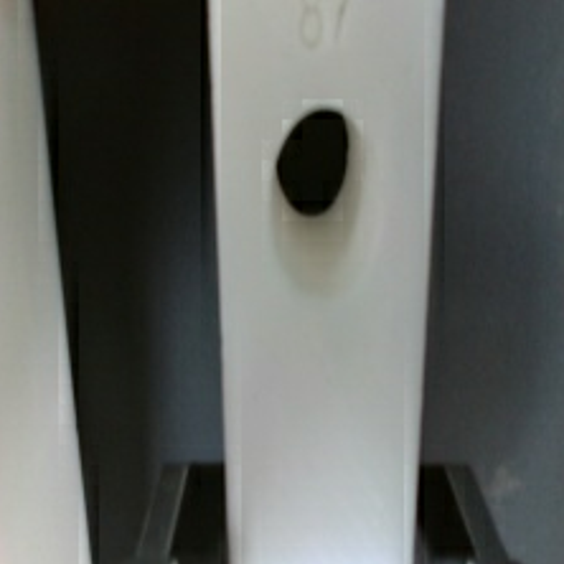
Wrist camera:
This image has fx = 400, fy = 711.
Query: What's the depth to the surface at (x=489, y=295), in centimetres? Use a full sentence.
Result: The surface at (x=489, y=295) appears at a camera distance of 9.2 cm.
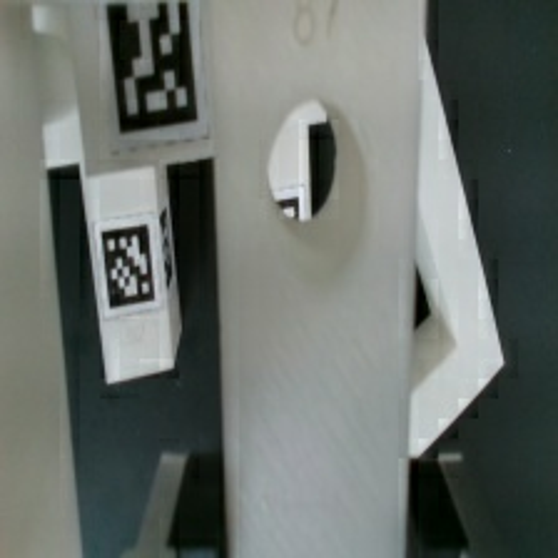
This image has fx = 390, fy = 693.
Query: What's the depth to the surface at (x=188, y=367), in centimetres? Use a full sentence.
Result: The surface at (x=188, y=367) appears at a camera distance of 21.9 cm.
